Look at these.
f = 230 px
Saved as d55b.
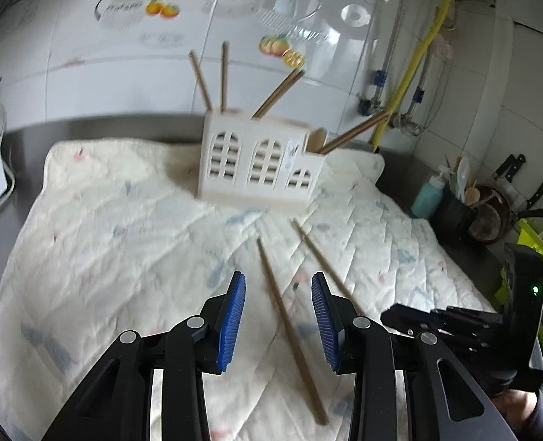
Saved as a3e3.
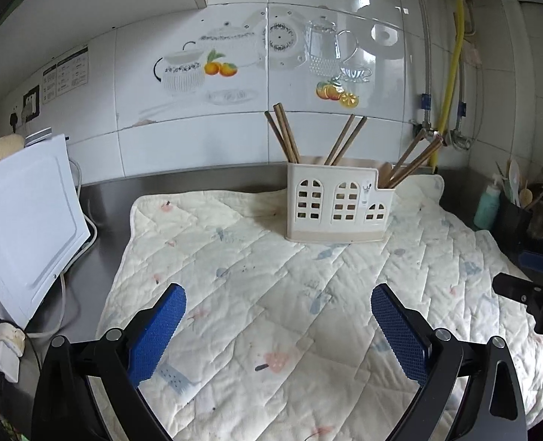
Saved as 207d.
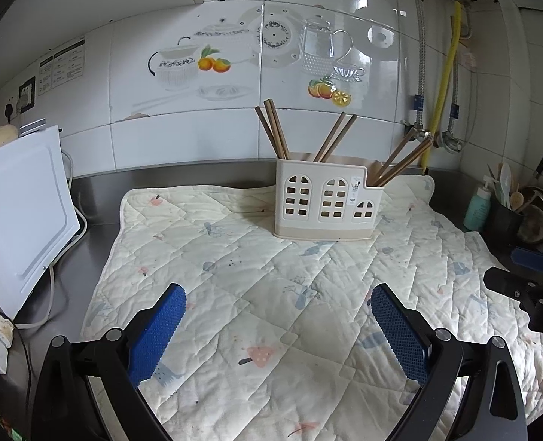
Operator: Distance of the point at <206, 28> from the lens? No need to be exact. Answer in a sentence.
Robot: The depth is 322 mm.
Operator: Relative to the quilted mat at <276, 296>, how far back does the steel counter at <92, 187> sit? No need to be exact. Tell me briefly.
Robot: About 133 mm.
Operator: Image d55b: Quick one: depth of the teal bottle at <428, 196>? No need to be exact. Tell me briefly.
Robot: Around 501 mm.
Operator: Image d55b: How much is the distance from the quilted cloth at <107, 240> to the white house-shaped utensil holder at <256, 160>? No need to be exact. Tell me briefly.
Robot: 233 mm or so.
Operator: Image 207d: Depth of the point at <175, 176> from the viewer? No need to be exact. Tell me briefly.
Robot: About 443 mm from the camera.
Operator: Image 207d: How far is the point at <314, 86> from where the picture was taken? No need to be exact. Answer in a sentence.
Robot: I'd say 416 mm.
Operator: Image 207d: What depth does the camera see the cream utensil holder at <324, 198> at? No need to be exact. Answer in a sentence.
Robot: It's 375 mm away.
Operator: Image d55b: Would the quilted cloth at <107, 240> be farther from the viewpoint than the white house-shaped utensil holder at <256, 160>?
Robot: no
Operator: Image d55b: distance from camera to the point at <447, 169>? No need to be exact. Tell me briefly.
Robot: Maybe 460 mm.
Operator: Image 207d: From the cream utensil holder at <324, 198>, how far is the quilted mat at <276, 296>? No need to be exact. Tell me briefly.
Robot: Looks like 180 mm.
